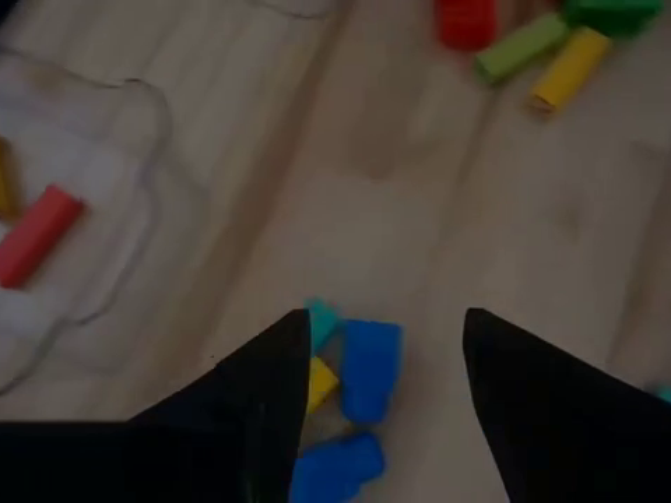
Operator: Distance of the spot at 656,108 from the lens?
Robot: The depth is 33.0 centimeters.
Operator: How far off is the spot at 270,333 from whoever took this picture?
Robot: 9.2 centimeters from the camera.
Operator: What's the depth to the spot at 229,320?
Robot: It's 30.7 centimeters away.
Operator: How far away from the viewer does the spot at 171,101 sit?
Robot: Roughly 35.3 centimeters from the viewpoint.
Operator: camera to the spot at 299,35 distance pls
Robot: It's roughly 36.3 centimeters from the lens.
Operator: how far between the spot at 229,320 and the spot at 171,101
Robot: They're about 17.7 centimeters apart.
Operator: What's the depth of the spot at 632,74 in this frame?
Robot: Close to 33.8 centimeters.
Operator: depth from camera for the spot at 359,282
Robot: Looks like 30.9 centimeters.
